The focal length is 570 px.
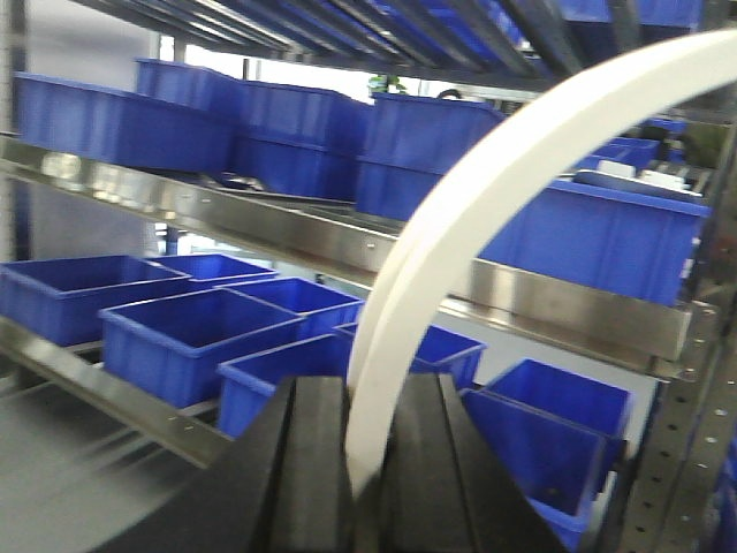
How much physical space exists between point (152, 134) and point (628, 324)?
45.67 inches

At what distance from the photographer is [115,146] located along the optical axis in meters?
1.413

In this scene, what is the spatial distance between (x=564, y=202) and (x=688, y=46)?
87.5cm

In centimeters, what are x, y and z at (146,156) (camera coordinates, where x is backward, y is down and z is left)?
(-147.6, -24.9, 53.1)

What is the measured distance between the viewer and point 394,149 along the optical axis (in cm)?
125.6

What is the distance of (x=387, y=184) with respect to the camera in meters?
1.262

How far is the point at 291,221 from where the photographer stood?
1109mm

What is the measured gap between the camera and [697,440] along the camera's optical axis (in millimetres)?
906

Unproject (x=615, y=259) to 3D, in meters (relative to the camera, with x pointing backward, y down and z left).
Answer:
(-0.862, 0.011, -0.398)

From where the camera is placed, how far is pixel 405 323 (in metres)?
0.088

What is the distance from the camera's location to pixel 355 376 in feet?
0.322

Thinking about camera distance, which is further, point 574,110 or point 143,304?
point 143,304

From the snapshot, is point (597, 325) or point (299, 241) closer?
point (597, 325)

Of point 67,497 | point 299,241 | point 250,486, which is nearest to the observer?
point 250,486

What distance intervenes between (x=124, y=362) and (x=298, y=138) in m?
0.784

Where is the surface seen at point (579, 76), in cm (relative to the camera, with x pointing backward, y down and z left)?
(-8.9, -2.7, -3.5)

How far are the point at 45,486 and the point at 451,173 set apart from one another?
1948 mm

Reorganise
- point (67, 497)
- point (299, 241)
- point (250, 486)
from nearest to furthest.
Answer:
point (250, 486)
point (299, 241)
point (67, 497)

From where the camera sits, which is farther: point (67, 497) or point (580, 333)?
point (67, 497)

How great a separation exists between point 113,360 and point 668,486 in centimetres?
137.8

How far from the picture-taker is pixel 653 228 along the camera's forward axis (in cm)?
84.1

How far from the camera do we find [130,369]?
157.2 cm

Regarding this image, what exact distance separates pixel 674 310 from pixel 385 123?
2.335ft
